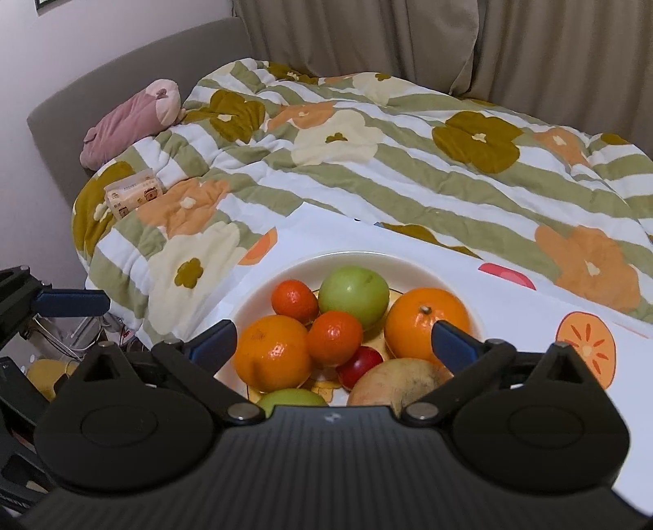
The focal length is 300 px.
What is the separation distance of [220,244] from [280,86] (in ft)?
2.61

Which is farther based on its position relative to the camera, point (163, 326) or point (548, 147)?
point (548, 147)

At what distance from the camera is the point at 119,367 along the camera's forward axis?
0.06m

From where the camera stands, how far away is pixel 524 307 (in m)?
0.24

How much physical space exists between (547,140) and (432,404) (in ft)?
3.34

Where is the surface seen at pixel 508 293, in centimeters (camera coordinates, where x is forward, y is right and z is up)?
(25.6, 17.1, -4.2)

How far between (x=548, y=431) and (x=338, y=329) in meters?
0.15

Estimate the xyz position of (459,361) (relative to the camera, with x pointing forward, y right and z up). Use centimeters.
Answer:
(10.3, 4.9, -4.2)

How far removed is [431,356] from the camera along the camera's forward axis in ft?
0.60

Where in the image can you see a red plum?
(361, 365)

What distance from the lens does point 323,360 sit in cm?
18.4

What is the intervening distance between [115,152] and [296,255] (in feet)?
2.76

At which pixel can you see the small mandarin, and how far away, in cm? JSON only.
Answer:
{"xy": [334, 337], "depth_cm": 18.1}

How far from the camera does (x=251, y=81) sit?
1.05 meters

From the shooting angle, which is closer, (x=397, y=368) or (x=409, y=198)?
(x=397, y=368)

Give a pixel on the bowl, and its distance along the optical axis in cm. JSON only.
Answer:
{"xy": [260, 291], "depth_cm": 24.4}

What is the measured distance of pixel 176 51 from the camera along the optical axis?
3.024ft

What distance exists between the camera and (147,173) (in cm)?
70.3

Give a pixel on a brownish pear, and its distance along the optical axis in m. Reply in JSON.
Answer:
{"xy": [402, 384], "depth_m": 0.149}

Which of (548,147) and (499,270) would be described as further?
(548,147)

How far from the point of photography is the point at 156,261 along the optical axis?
1.944ft
